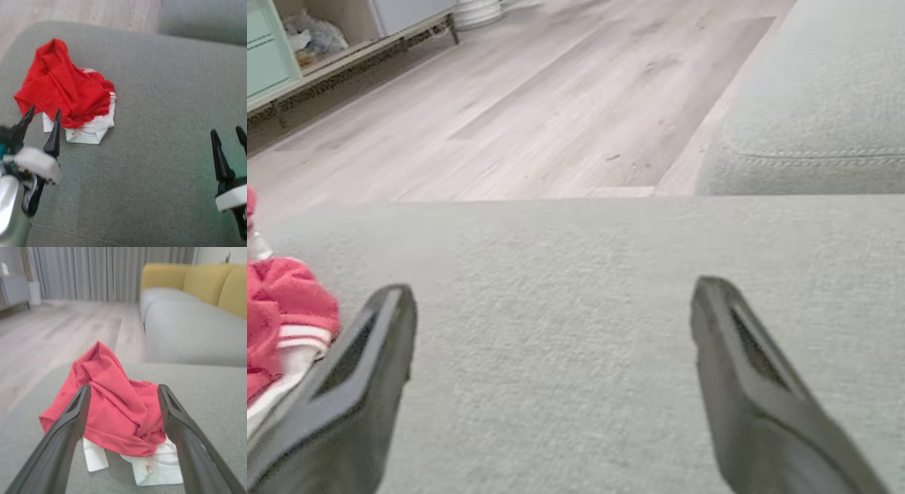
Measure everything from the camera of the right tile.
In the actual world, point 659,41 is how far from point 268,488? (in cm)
Just about 238.3 cm.
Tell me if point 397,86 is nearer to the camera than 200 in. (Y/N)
Y
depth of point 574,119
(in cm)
Roughly 178.5 cm from the viewpoint.
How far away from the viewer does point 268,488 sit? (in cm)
The depth is 7.0 cm.
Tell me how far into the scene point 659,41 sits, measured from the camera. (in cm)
It's roughly 232.1 cm from the lens.
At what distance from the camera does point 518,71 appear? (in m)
Somewhere near 2.405 m.
